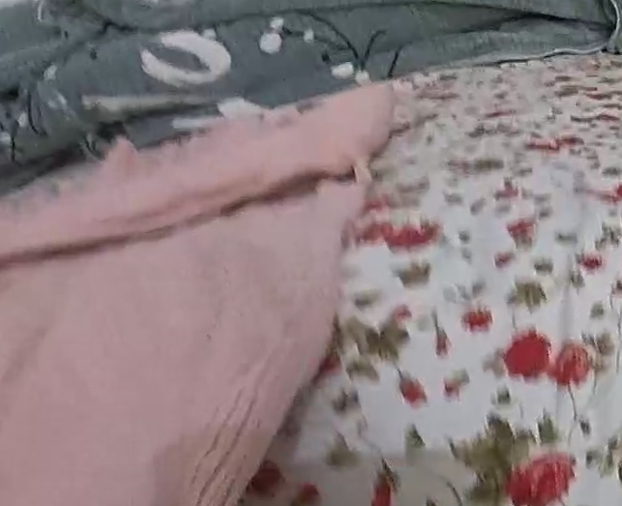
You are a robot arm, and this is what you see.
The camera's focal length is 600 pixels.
Question: What's the distance to the grey quilt located at (281,44) from the camera position in cm? Format: JSON
Answer: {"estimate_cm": 59.7}

Question: What is the direct line distance between the grey quilt located at (281,44) and point (294,98) in cm? Format: JSON
Answer: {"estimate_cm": 6.0}

Question: the depth at point (443,48) in cm? Format: JSON
Answer: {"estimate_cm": 58.2}

Question: What's the front-to-back distance from point (475,367) to point (561,60), relative to the camera in cm? Format: JSON
Answer: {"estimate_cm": 35.4}

Question: Need depth of point (204,64) from the camera. Give it in cm. Format: JSON
Answer: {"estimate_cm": 60.7}

Question: I need to know: is point (452,227) nearer the camera than point (25,233) is? Format: JSON
Answer: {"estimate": true}

